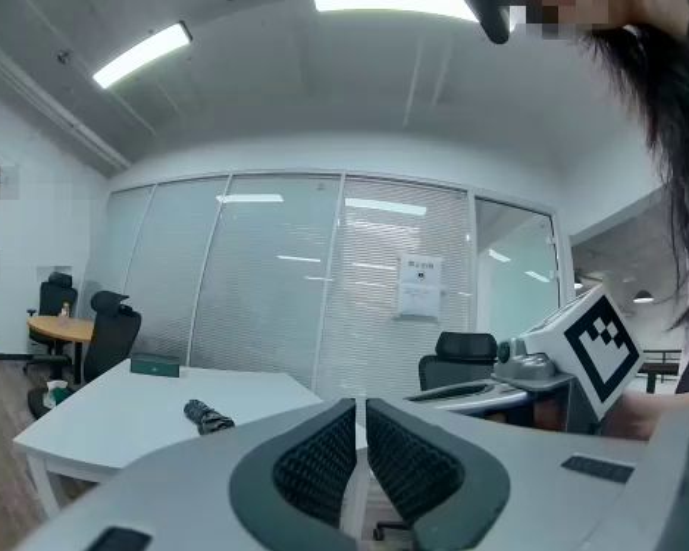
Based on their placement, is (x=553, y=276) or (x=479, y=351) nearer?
(x=479, y=351)

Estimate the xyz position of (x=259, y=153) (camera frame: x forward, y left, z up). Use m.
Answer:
(1.934, 0.812, 1.165)

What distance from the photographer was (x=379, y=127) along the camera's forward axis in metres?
1.908

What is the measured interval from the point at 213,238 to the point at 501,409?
2.088 meters

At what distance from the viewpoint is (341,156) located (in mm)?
1857

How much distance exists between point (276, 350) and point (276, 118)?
223.5cm

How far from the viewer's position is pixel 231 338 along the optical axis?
60.70 inches

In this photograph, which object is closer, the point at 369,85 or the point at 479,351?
the point at 479,351

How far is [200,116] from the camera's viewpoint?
7.062 feet

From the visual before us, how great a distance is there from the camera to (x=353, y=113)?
6.443ft

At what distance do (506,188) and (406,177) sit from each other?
0.959m

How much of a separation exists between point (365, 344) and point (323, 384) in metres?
0.395

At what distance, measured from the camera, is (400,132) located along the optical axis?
1881 millimetres

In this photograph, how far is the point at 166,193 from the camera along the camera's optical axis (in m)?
1.942

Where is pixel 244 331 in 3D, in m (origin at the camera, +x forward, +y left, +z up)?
(1.549, 0.745, -0.406)

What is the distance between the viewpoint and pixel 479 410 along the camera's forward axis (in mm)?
109

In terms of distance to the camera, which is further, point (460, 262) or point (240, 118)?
point (240, 118)

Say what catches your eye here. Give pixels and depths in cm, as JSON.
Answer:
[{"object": "umbrella", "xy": [207, 416], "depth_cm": 50.3}]
